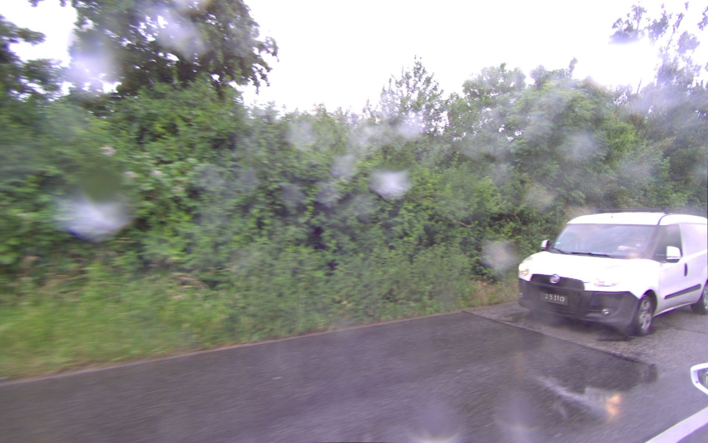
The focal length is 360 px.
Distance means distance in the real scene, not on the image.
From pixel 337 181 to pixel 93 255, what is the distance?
11.9ft

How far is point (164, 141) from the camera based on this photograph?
21.6 ft

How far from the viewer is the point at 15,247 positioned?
4.36 metres

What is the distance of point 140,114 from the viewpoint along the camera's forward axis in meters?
7.41

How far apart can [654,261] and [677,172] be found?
867 inches

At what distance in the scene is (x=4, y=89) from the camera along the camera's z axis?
569 cm

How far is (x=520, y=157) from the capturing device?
10.3 m

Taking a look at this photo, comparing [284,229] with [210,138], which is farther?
[210,138]

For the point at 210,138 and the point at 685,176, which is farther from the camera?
the point at 685,176

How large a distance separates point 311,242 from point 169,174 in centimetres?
246

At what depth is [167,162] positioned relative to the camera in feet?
19.3

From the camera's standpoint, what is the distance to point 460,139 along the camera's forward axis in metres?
11.2

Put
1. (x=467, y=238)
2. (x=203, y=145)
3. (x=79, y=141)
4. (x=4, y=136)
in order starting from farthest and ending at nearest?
(x=467, y=238) > (x=203, y=145) > (x=79, y=141) > (x=4, y=136)

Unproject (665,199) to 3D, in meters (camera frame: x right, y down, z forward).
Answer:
(14.21, -1.07, 16.70)

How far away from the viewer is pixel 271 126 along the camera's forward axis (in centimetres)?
638

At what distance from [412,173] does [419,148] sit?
387 centimetres

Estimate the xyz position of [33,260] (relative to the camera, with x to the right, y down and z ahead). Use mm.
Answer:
(-4057, 430, 4551)

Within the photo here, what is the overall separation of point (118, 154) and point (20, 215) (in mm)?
1375

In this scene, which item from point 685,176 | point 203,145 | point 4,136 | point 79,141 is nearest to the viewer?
point 4,136

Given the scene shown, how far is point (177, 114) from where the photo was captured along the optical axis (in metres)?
6.09

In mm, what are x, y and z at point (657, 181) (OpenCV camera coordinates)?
(15218, -2069, 18387)

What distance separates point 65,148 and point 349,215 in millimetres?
4208

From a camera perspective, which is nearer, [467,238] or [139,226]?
[139,226]
